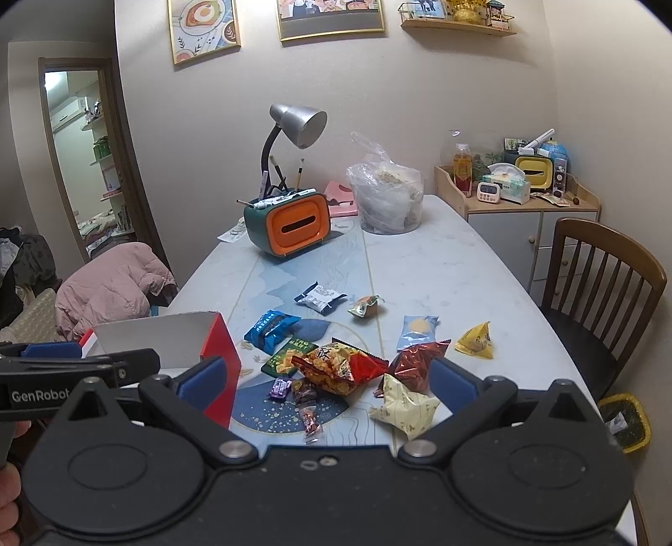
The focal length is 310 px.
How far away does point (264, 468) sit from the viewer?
5.1cm

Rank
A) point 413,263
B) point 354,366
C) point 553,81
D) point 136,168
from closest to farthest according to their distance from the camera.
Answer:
1. point 354,366
2. point 413,263
3. point 553,81
4. point 136,168

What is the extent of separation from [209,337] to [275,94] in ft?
3.286

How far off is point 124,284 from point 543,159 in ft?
5.345

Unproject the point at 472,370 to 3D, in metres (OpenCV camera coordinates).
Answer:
(0.205, 0.122, 0.407)

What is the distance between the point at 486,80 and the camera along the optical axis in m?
0.913

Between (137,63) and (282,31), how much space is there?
2.140ft

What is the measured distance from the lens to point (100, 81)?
5.677ft

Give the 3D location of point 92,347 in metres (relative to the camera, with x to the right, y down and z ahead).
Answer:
(-0.421, 0.109, 0.428)

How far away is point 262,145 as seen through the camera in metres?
1.108

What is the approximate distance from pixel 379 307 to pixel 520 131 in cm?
105.7

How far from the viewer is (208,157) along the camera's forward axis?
113.3cm

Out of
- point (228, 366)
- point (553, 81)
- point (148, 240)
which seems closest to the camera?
point (228, 366)

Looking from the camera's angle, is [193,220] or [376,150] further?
[193,220]

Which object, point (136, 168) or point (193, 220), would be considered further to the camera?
point (136, 168)

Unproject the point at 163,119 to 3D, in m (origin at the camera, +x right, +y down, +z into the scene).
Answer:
(-0.697, -0.696, 1.039)

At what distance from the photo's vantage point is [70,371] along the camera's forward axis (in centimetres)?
9.9

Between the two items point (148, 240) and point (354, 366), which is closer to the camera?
point (354, 366)

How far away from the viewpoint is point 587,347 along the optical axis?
71.7 cm

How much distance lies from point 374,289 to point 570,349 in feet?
2.230

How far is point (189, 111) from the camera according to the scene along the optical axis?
1.027 metres

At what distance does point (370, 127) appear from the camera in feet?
3.484

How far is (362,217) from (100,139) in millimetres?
2962
